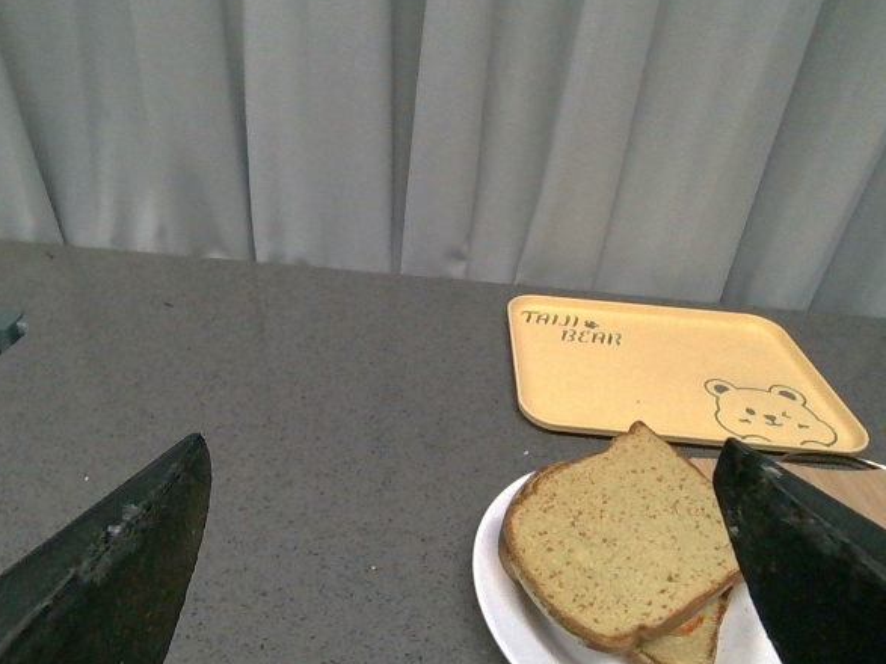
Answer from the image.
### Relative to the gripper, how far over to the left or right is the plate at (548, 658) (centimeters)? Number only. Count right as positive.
7

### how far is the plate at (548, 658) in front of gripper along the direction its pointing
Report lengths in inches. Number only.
5

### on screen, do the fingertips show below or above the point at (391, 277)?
below

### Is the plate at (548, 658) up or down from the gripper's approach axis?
down

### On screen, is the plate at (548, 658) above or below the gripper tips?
below

